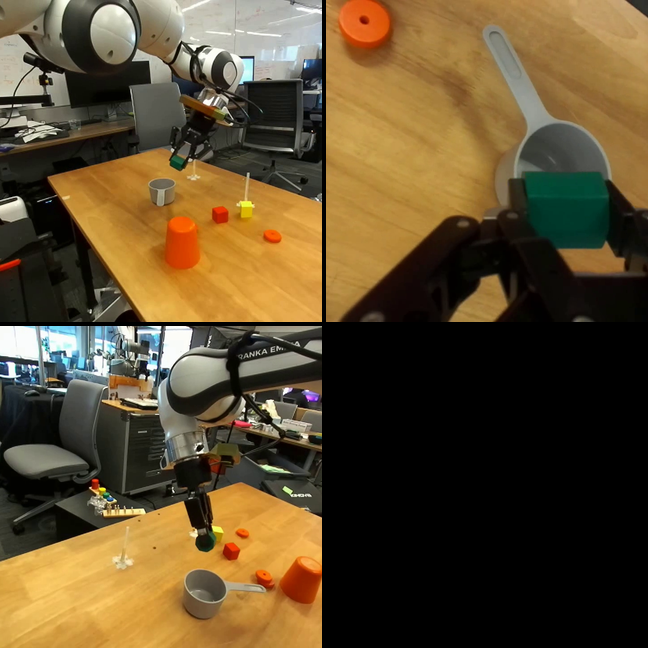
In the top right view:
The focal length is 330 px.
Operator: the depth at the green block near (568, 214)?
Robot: 15.0 cm
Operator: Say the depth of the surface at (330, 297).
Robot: 23.1 cm
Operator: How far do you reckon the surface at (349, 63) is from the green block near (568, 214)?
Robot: 20.9 cm
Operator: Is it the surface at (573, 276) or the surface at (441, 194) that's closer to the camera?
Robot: The surface at (573, 276)
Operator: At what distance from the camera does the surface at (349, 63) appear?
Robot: 26.1 cm
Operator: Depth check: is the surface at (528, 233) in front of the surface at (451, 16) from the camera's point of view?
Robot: Yep
